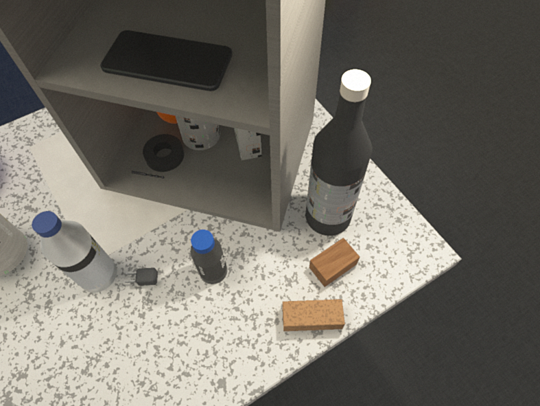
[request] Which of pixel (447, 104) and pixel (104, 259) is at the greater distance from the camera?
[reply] Pixel (447, 104).
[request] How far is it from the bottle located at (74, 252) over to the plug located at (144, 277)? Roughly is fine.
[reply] 125 mm.
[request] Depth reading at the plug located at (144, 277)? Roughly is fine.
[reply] 652 mm.
